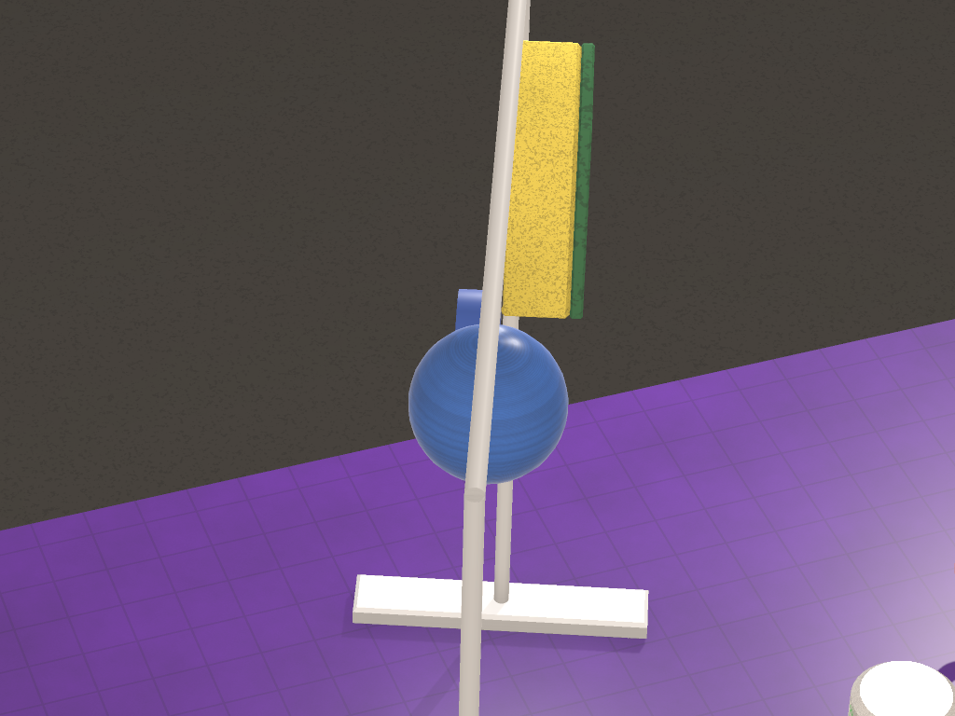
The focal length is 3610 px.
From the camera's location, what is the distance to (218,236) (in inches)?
135.66

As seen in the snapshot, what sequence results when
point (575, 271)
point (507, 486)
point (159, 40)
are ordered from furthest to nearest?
1. point (159, 40)
2. point (507, 486)
3. point (575, 271)

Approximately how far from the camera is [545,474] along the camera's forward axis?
6.772ft

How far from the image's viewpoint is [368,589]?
1968 millimetres

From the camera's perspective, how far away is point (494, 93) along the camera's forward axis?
143.25 inches

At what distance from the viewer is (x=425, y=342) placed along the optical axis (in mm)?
3327

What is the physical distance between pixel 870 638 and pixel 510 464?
1.750 ft

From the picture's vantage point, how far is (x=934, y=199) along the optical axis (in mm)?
3515

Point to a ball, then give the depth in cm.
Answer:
(515, 406), 147.0 cm

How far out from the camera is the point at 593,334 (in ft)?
10.964

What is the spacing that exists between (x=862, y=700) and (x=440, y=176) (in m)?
1.837

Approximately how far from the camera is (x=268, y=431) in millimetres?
3225

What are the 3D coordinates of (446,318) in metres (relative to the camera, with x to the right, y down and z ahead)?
(-0.029, -0.037, 3.356)

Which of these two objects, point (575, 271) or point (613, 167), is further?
point (613, 167)

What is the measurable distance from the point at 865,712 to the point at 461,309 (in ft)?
0.989

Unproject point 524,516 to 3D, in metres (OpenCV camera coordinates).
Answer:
(0.027, 0.090, 2.035)

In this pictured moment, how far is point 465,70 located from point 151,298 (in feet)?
1.581

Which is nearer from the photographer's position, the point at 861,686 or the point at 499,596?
the point at 861,686
